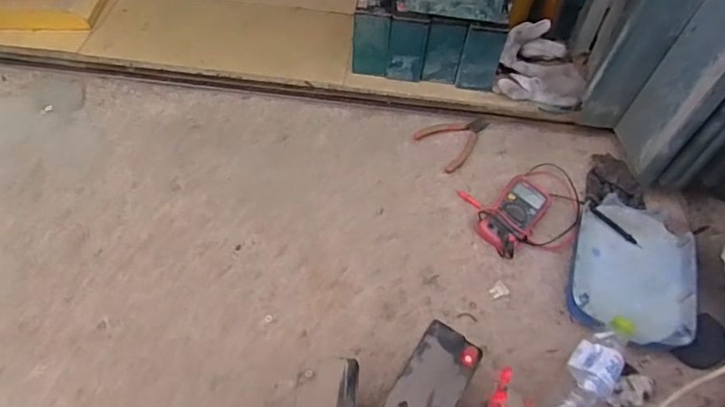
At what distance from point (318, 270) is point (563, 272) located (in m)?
0.41

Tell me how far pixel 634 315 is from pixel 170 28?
112.8 centimetres

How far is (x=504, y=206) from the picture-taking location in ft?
3.10

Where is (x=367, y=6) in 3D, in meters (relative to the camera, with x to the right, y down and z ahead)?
(0.009, -0.391, 1.039)

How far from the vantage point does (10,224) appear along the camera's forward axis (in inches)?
36.72

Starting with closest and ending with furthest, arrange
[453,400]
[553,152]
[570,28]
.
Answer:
1. [453,400]
2. [553,152]
3. [570,28]

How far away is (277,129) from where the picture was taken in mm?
1058

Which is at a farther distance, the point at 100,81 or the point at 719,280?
the point at 100,81

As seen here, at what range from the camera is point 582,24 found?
119.8 centimetres

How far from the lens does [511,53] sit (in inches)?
46.85

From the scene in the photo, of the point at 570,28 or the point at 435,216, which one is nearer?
the point at 435,216

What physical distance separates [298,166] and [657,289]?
25.55 inches

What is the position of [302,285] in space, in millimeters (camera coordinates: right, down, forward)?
(-103, 136, 912)

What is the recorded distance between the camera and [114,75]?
1.12 meters

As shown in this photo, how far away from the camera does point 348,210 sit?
38.41 inches

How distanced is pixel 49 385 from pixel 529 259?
78.0cm

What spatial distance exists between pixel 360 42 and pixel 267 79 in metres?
0.22

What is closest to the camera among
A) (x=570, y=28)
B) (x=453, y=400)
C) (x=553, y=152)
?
(x=453, y=400)

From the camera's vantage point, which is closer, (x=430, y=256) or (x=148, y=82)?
(x=430, y=256)

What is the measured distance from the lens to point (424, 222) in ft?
3.20

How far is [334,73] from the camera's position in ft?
3.81

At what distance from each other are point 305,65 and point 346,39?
0.13m

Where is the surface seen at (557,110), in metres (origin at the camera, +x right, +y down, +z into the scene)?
(0.398, -0.193, 1.114)
